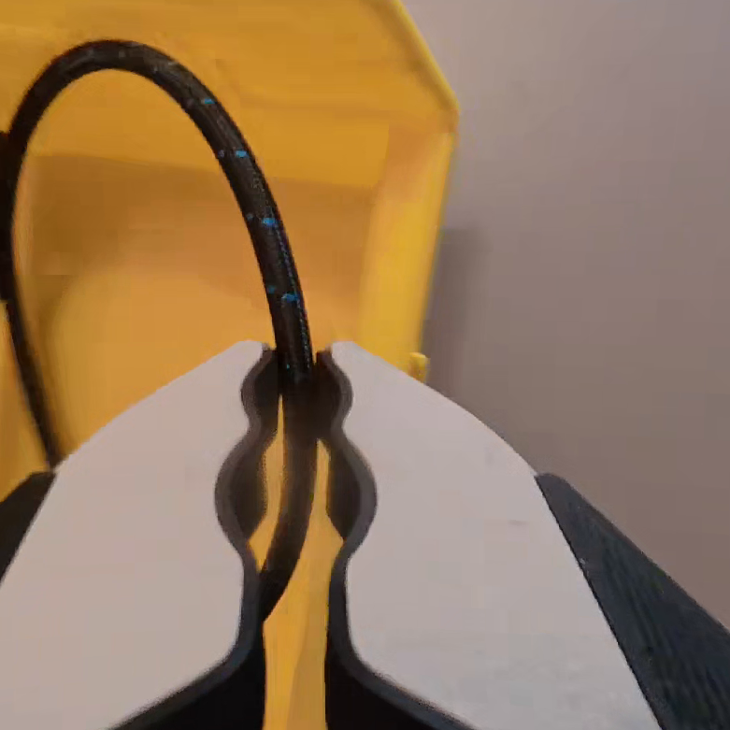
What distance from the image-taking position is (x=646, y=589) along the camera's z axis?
0.08m

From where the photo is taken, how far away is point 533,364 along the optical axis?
239 millimetres

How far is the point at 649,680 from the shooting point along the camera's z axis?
0.234 feet

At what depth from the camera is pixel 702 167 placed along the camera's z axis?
0.24 m

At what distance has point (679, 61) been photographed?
238mm

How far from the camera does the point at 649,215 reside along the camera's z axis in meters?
0.24
